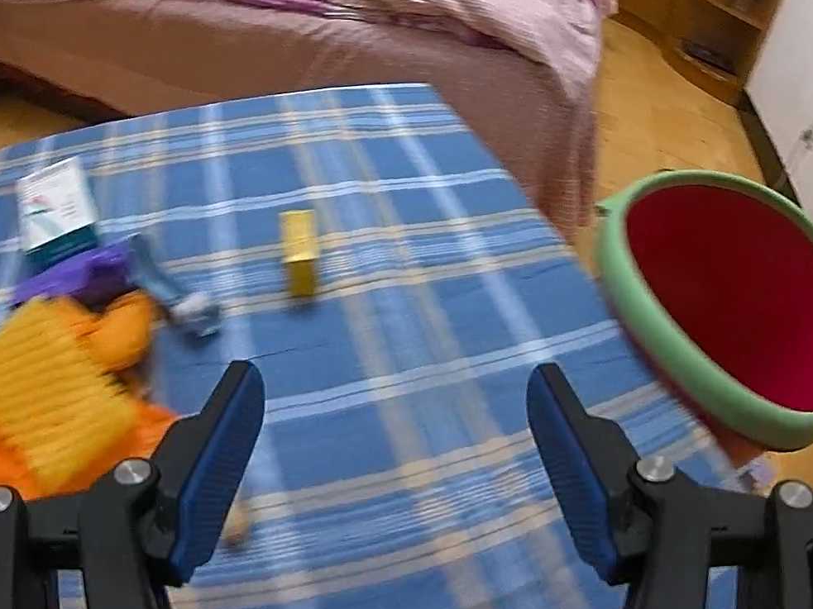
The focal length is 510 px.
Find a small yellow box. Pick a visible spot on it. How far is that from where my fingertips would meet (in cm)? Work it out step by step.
Where the fingertips would meet: at (400, 371), depth ≈ 13.1 cm
Small yellow box: at (298, 225), depth ≈ 27.9 cm
Forward = object depth - fingertip depth = 27.9 - 13.1 = 14.8 cm
Right of the fingertips ≈ -5.7 cm
Down from the fingertips ≈ -4.3 cm
Total distance = √(forward² + right² + down²) = √(14.8² + (-5.7)² + (-4.3)²) = 16.4 cm
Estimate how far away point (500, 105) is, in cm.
82.6
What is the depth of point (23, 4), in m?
1.04
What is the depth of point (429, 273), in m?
0.30
